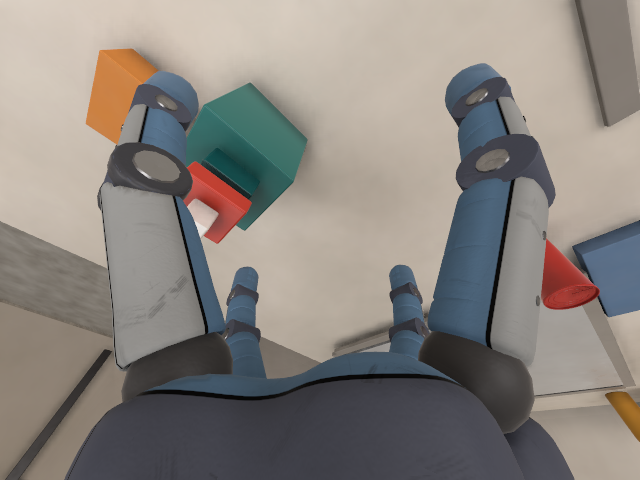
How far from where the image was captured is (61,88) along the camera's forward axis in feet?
1.007

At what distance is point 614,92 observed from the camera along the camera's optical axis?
0.855 feet

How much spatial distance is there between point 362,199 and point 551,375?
94.2cm

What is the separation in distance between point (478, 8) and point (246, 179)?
29.4 centimetres

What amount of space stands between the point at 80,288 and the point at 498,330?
3650 millimetres

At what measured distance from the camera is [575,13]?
0.746ft

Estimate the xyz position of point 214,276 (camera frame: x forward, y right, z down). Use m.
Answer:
(0.568, -0.267, 0.092)

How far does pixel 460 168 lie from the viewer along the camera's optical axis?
0.210 ft

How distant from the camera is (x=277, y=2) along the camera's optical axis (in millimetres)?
237

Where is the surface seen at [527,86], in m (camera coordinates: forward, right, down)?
(0.269, 0.249, -0.184)

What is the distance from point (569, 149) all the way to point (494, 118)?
396 mm

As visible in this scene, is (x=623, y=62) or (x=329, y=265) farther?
(x=329, y=265)

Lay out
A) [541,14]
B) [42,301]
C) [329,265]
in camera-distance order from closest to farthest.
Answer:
[541,14], [329,265], [42,301]

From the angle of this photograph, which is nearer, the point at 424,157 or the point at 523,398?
the point at 523,398

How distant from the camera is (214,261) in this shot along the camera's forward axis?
52.9 centimetres

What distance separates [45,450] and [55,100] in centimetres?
114.8

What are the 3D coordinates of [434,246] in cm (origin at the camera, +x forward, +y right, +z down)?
(44.8, 22.9, 1.3)

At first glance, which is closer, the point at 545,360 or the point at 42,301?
the point at 545,360

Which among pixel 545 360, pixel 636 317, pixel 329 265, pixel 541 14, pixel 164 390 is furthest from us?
pixel 545 360

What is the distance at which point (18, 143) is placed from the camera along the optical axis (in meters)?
0.365

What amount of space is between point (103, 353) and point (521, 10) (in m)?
1.518

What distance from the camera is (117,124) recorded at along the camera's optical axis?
0.918 feet

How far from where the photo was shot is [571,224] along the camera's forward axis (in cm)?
39.2
